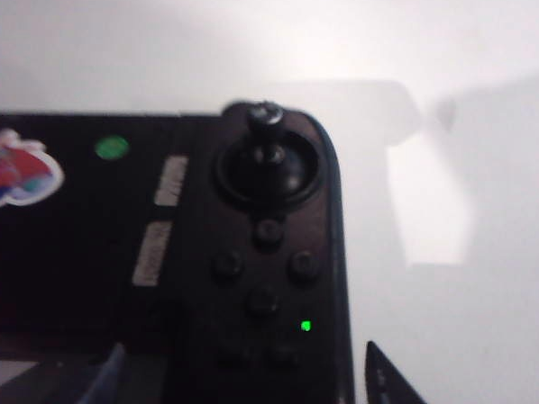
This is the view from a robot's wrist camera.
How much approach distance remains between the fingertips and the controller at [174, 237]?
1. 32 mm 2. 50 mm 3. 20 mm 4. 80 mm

3.

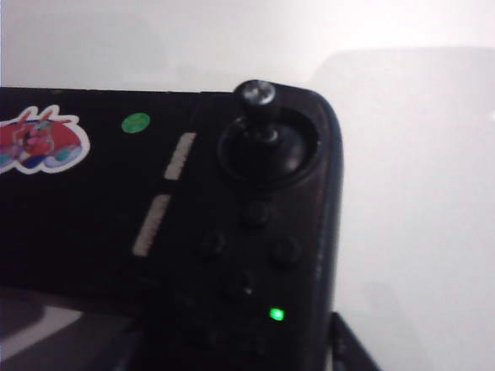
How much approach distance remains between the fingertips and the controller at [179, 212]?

18 mm

